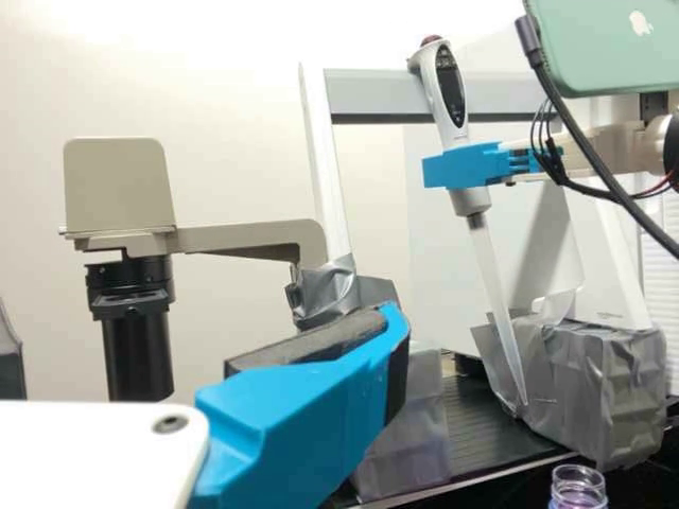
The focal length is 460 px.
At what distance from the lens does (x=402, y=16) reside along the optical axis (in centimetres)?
122.4

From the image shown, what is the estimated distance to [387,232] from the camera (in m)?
1.260

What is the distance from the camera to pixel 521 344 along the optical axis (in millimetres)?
509

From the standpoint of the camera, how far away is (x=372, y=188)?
1.243 meters

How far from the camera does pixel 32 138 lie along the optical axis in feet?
3.288

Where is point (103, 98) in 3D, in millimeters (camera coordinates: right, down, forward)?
(-524, -349, 1038)

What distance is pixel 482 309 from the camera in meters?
0.646

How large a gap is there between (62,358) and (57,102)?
56.4 centimetres

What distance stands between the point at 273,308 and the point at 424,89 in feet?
2.774

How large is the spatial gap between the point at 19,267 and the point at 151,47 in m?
0.567

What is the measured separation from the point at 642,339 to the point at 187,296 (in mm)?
964

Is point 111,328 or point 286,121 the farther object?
point 286,121

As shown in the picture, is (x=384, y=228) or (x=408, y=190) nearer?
(x=408, y=190)

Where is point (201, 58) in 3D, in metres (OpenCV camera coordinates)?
(-0.324, -0.460, 1.093)

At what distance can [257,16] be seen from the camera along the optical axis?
44.44 inches

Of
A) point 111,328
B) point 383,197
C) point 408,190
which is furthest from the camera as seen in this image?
point 383,197

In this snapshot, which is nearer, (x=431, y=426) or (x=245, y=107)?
(x=431, y=426)

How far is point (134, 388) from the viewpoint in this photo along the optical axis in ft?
1.125

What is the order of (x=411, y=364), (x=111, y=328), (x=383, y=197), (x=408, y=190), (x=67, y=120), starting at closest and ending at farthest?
(x=111, y=328)
(x=411, y=364)
(x=408, y=190)
(x=67, y=120)
(x=383, y=197)

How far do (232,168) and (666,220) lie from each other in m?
0.892

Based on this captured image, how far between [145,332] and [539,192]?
1.518 feet

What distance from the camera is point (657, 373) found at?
445mm

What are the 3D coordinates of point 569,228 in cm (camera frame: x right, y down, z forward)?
(26.3, -3.0, 53.5)
